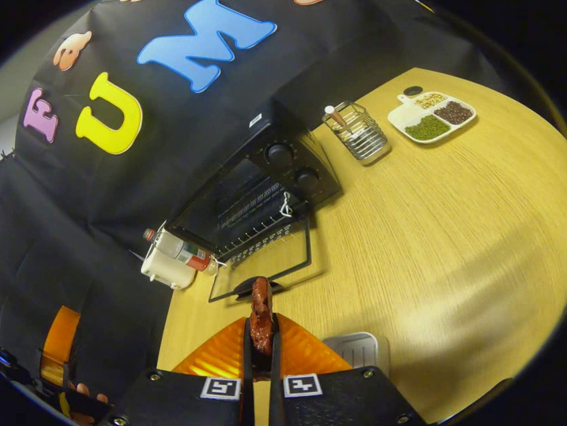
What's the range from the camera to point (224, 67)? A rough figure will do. approx. 0.48 meters
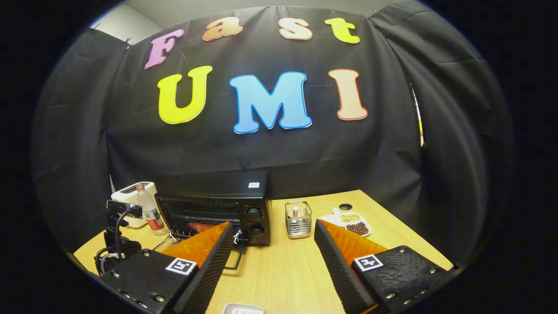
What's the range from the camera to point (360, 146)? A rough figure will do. approx. 0.71 meters
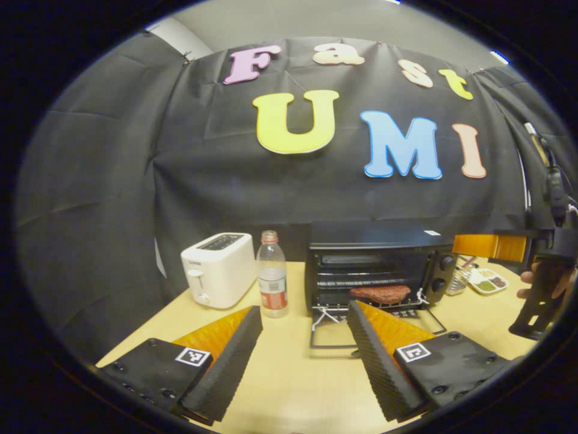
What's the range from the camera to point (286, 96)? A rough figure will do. approx. 0.67 meters
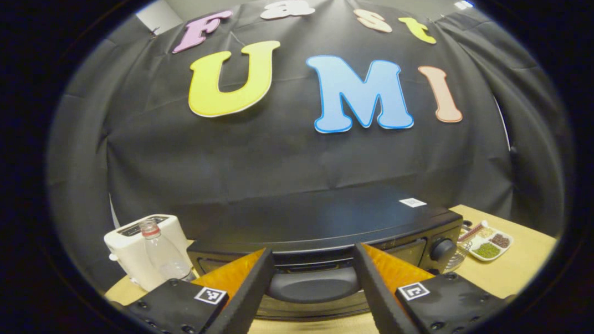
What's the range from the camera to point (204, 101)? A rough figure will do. approx. 0.49 meters
